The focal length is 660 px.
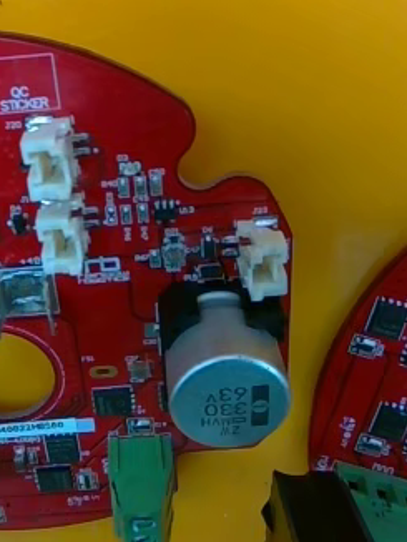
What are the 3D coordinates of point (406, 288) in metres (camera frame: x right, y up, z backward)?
(0.031, -0.002, -0.106)

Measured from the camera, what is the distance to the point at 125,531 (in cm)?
10.7

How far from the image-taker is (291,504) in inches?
3.90

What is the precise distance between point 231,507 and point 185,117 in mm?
77

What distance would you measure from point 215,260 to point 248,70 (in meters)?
0.03

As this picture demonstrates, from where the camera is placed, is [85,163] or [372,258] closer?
[85,163]

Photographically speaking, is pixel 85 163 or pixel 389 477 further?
pixel 389 477

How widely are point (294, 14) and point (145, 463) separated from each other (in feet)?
0.24

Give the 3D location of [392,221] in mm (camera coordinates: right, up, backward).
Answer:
(29, 8, -105)

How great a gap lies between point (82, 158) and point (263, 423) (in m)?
0.04

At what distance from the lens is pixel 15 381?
109 mm

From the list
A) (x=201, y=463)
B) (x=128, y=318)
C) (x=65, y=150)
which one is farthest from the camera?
(x=201, y=463)

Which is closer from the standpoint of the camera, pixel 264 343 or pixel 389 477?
pixel 264 343

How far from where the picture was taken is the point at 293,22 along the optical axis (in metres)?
0.09

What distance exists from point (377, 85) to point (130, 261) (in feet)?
0.14

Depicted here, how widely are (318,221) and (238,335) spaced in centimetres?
2.5

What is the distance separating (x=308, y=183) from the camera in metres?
0.10

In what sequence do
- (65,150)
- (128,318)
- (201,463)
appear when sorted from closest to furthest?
(65,150) < (128,318) < (201,463)

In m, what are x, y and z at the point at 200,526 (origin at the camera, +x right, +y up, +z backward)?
(-0.001, -0.047, -0.128)

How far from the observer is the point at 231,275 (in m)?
0.10

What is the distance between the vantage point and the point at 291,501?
3.91 inches

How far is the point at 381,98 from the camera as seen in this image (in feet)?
0.32

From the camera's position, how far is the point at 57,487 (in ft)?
0.39
